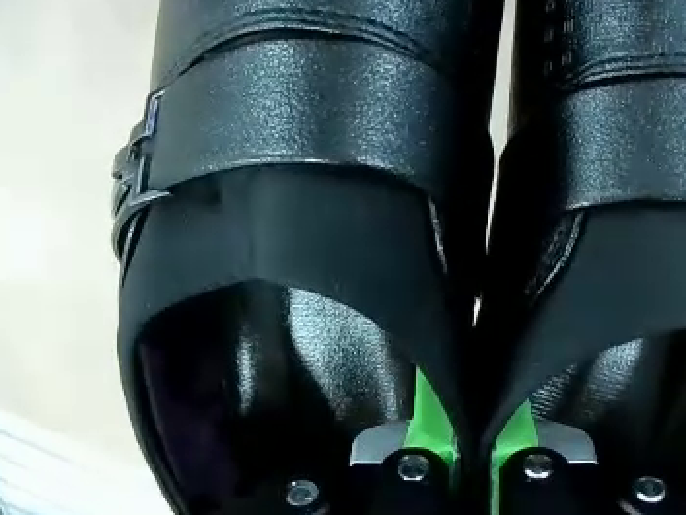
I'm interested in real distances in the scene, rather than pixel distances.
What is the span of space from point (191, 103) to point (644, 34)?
8.1cm

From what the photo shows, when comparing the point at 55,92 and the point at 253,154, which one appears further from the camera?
the point at 55,92

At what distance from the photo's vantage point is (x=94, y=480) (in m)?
0.640

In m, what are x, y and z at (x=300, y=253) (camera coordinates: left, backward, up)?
(0.007, -0.109, 0.001)

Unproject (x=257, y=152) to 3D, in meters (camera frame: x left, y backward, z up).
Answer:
(0.014, -0.113, 0.017)

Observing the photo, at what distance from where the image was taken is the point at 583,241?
0.107 m

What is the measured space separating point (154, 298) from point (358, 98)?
0.048 metres

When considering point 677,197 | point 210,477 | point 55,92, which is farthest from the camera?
point 55,92

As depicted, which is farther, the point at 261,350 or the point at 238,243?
the point at 261,350

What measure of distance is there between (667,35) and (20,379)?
18.87 inches

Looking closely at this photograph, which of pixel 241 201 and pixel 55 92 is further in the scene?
pixel 55 92

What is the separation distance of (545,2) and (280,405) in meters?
0.101

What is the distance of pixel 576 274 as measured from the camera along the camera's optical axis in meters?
0.106

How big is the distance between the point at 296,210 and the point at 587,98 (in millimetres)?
53

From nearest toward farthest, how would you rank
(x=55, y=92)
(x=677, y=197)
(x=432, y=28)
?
(x=677, y=197), (x=432, y=28), (x=55, y=92)

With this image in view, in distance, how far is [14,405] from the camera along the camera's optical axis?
0.475m

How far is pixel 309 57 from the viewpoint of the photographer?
0.115m

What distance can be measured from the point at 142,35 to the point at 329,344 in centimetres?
31.6

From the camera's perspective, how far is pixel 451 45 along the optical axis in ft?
0.403

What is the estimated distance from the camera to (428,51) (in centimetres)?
12.0

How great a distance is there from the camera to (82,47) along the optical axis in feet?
1.358

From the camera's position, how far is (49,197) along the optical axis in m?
0.437

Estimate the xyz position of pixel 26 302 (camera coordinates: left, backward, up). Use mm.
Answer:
(219, -455, -33)
